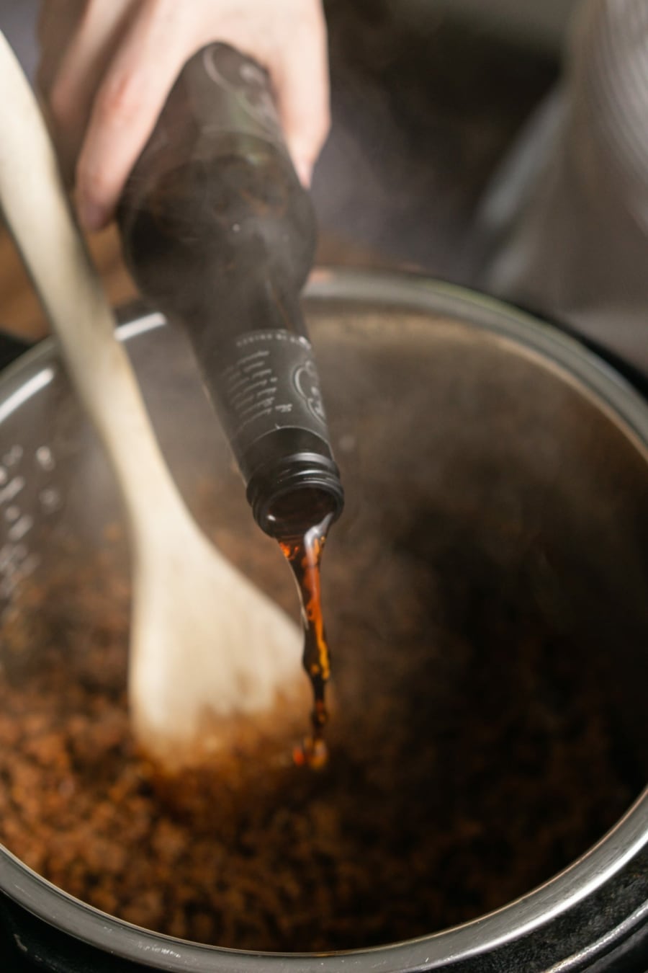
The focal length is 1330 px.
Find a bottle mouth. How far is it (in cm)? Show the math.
Pixel: (295, 494)
Endpoints: (252, 510), (339, 478)
Size in pixels = sqrt((339 - 252)^2 + (510 - 478)^2) = 93 px
Actual size: about 2.7 cm
Depth = focal length * actual size / size in pixels = 1330 * 2.7 / 93 = 38.6 cm
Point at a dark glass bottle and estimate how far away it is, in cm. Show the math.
Pixel: (238, 277)
Endpoints: (188, 63), (297, 534)
Size in pixels = sqrt((297 - 188)^2 + (534 - 63)^2) = 483 px
Actual size: about 15.9 cm
Depth = focal length * actual size / size in pixels = 1330 * 15.9 / 483 = 43.8 cm
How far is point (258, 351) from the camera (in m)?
0.400
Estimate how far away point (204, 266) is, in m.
0.441
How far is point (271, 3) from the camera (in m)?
0.470
